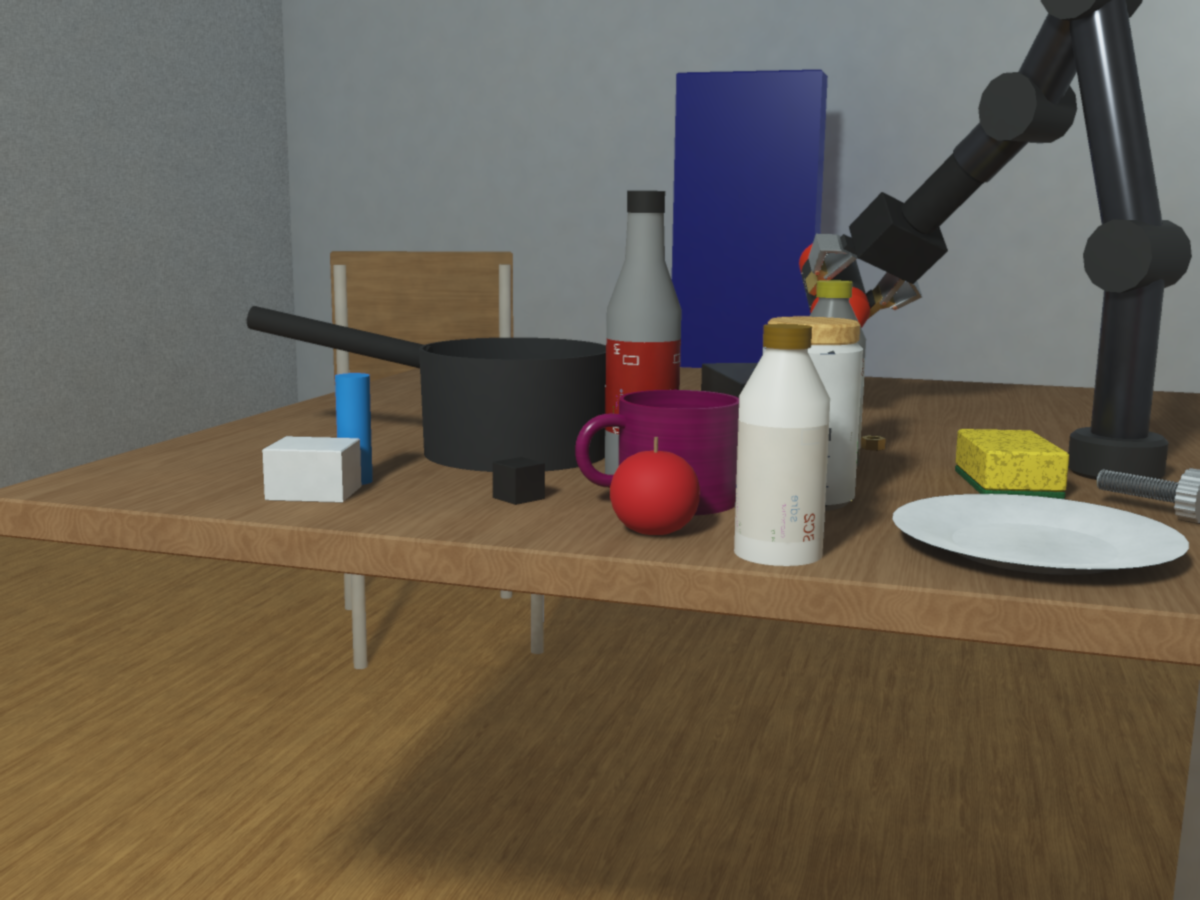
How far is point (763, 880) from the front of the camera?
1.709 metres

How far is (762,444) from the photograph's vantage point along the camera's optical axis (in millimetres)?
724

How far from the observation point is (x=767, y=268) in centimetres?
293.8

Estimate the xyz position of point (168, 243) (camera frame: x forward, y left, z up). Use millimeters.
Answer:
(3879, 1422, 680)

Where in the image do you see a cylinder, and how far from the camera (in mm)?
(355, 416), 922 mm

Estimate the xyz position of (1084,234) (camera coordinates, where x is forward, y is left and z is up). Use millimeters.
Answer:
(2986, -1229, 547)

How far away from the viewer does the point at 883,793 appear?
1.968 m

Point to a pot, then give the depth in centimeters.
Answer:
(482,392), 97.1 centimeters

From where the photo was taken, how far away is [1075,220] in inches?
117.76

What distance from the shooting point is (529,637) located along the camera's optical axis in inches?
104.81

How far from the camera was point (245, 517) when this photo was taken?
834 millimetres

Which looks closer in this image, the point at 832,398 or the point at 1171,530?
the point at 1171,530

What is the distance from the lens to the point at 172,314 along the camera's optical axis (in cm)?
392.4

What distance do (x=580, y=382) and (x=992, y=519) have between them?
351mm

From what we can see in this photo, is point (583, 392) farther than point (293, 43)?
No

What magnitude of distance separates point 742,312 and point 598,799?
1437mm

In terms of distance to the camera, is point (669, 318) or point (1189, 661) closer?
point (1189, 661)

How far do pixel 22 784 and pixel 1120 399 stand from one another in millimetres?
1814

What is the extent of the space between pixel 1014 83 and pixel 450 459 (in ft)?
1.931
